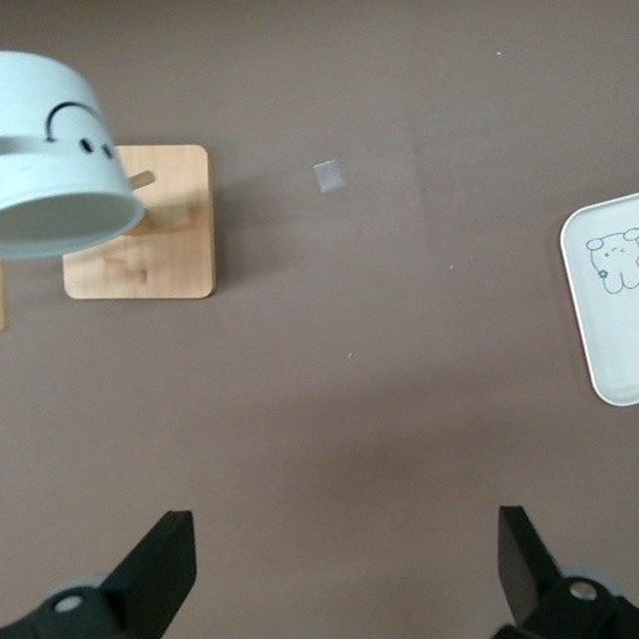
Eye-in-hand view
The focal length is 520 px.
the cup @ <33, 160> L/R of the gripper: left
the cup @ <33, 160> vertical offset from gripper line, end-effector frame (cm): up: 14.0
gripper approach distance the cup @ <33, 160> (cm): 11.9
